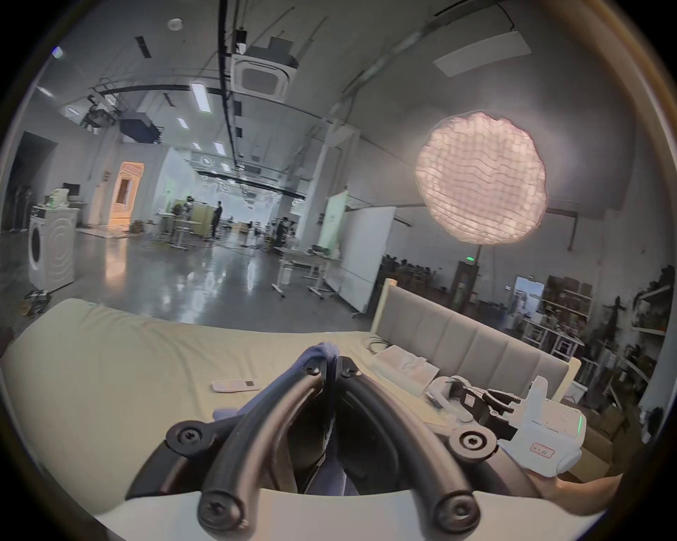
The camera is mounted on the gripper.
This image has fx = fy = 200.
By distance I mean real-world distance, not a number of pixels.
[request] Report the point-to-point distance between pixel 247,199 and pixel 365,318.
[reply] 19.7 ft
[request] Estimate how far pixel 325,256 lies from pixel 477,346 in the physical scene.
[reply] 10.1 ft
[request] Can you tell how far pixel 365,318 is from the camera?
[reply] 10.2 ft
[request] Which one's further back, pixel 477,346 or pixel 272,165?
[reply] pixel 272,165
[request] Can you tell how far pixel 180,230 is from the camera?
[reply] 14.9 ft
